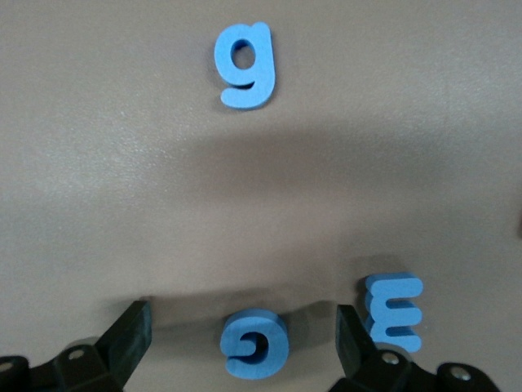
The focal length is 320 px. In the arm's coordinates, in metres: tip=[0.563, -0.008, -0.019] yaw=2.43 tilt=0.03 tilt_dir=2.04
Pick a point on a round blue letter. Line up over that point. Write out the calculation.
Round blue letter: pixel (255, 345)
Going straight down, the gripper lands at: (243, 319)
Gap right in the picture ≈ 0.005 m
Gap up in the picture ≈ -0.003 m
Picture right, in the arm's axes = (cos(yaw), sin(yaw)) = (cos(2.43), sin(2.43)) = (-0.757, 0.653)
Picture up, in the arm's axes = (-sin(yaw), cos(yaw)) = (-0.653, -0.757)
Move = gap right · picture right + gap up · picture up = 0.005 · (-0.757, 0.653) + (-0.003) · (-0.653, -0.757) = (-0.002, 0.006) m
New position = tip + move = (0.563, -0.008) + (-0.002, 0.006) = (0.561, -0.002) m
Distance to move = √((-0.002)² + 0.006²) = 0.006 m
Lined up to begin with (within 0.02 m)? 0.006 < 0.02, so yes
